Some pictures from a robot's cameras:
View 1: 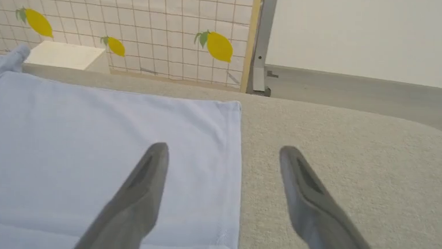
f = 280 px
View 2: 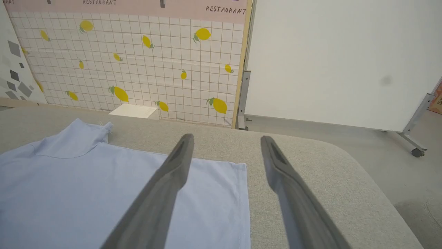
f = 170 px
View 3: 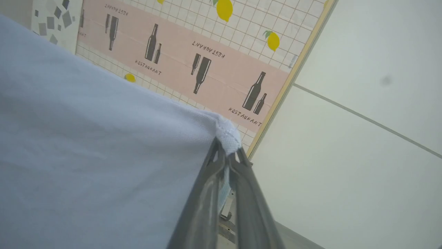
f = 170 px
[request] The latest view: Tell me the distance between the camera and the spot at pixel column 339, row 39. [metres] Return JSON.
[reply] {"answer_m": 0.746}
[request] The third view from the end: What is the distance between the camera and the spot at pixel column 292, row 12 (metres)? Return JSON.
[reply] {"answer_m": 0.898}
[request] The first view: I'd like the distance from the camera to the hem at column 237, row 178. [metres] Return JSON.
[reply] {"answer_m": 0.276}
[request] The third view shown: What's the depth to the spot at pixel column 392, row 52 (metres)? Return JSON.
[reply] {"answer_m": 0.697}
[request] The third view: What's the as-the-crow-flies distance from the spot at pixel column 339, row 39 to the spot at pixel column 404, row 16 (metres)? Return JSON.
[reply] {"answer_m": 0.255}
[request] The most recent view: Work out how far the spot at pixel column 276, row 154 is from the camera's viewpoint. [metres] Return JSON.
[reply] {"answer_m": 0.955}
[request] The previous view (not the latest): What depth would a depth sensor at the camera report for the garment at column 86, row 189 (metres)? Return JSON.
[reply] {"answer_m": 0.278}
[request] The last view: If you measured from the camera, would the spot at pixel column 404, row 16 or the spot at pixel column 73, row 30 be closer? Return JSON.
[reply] {"answer": "spot at pixel column 404, row 16"}
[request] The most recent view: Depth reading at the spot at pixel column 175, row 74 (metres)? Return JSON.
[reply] {"answer_m": 0.848}
